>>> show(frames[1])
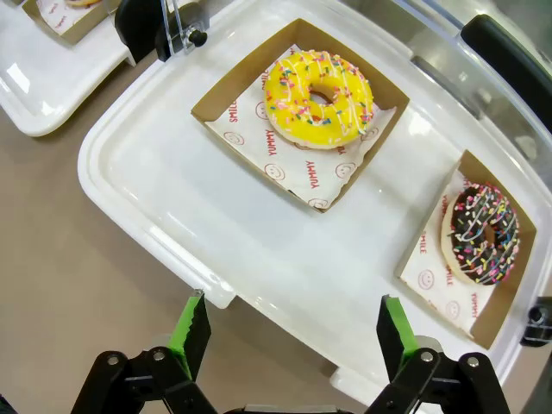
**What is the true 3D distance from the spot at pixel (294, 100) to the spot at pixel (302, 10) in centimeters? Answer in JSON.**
{"answer_cm": 13.6}

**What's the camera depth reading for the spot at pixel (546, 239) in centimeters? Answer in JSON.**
{"answer_cm": 27.0}

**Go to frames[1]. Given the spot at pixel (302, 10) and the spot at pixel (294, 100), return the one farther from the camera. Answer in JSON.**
{"answer": "spot at pixel (302, 10)"}

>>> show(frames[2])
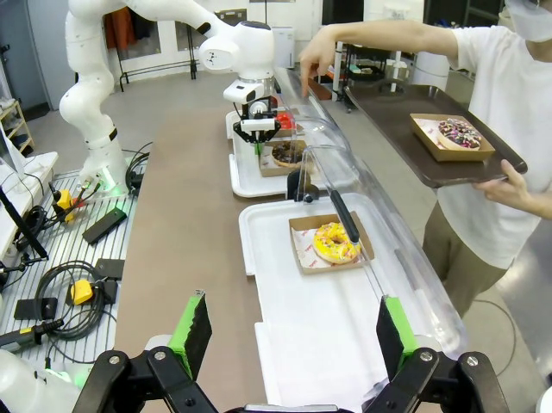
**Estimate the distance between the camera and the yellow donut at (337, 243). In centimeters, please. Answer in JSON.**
{"answer_cm": 60.0}

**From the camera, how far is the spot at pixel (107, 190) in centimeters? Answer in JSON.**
{"answer_cm": 95.9}

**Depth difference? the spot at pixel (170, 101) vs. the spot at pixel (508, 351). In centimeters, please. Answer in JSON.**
{"answer_cm": 201.9}

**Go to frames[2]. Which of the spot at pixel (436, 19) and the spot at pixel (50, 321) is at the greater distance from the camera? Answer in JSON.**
{"answer": "spot at pixel (436, 19)"}

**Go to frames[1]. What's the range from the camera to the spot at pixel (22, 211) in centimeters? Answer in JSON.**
{"answer_cm": 22.9}

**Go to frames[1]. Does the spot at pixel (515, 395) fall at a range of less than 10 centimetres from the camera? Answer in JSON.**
{"answer": false}

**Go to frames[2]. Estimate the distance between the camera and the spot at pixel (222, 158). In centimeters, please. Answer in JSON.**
{"answer_cm": 86.7}

